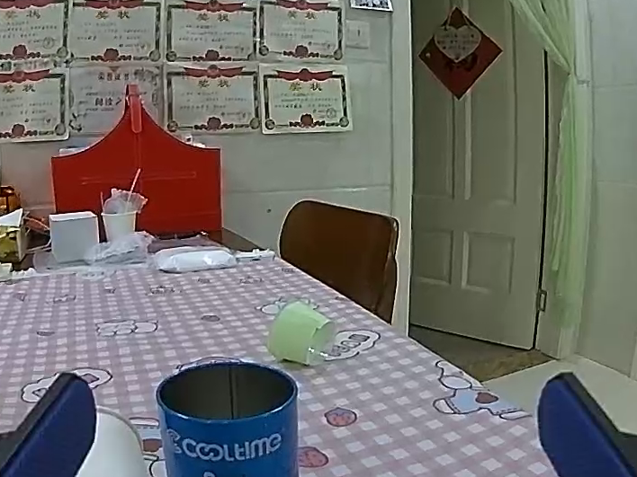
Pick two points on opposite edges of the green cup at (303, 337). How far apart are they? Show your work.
Physical size ≈ 5.7 cm
Opposite edges: (273, 322), (325, 348)
Size in the image = √((325 - 273)² + (348 - 322)²) = 58 px
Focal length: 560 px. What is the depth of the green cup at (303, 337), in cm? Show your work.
Distance from the camera = focal length × physical size / size in the image = 560 × 5.7 / 58 = 55.0 cm
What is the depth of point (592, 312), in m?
2.143
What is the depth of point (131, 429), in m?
0.311
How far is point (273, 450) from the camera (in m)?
0.227
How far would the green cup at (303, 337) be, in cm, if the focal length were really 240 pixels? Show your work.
Distance from the camera = focal length × physical size / size in the image = 240 × 5.7 / 58 = 23.6 cm
